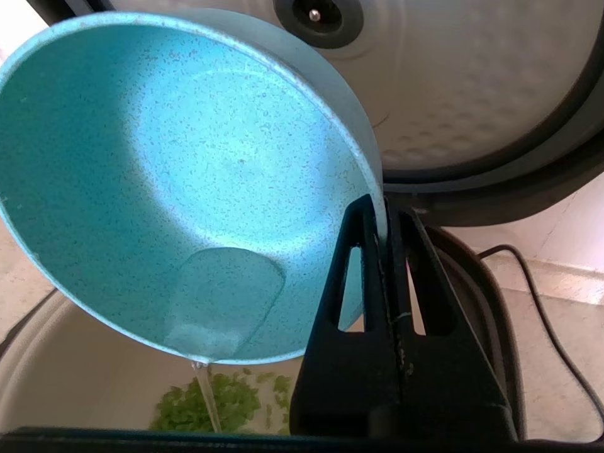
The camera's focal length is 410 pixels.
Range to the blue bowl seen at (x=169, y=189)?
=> Its depth is about 17.7 centimeters.
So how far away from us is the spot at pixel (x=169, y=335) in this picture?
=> Roughly 16.4 centimeters from the viewpoint.
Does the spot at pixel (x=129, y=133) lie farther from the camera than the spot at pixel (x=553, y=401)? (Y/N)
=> N
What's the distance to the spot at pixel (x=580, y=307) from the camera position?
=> Estimated at 47.4 centimeters.
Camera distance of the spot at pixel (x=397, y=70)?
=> Close to 18.7 centimeters.
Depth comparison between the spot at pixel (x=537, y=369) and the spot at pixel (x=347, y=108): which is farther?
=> The farther one is the spot at pixel (x=537, y=369).
